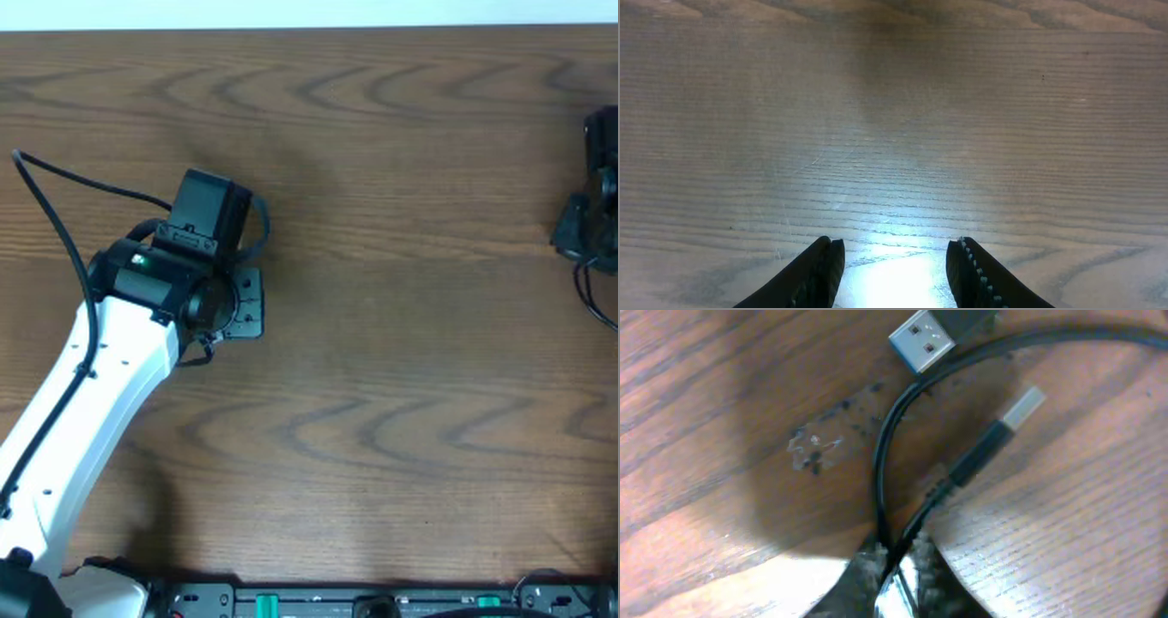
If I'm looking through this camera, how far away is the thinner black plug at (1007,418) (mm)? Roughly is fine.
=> Roughly 91 mm.
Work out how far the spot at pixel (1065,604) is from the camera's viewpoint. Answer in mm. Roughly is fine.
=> Roughly 111 mm.
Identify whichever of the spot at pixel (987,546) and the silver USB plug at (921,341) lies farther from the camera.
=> The spot at pixel (987,546).
